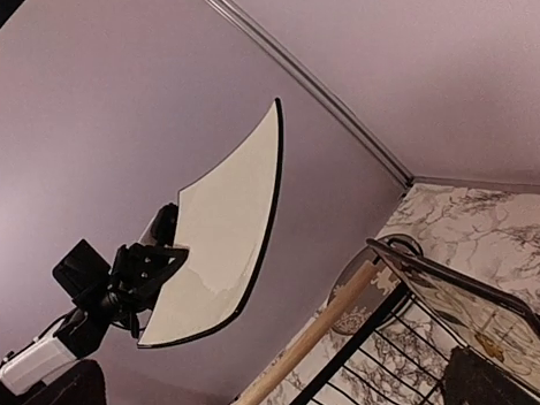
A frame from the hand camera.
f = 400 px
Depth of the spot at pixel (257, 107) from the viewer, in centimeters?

83.5 cm

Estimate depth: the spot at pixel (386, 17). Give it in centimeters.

49.6 cm

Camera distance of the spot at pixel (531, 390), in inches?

12.8 in

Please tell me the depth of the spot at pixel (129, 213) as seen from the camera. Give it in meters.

0.793 m

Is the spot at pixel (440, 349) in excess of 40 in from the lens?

No

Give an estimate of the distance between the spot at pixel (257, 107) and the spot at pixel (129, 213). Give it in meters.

0.352 m

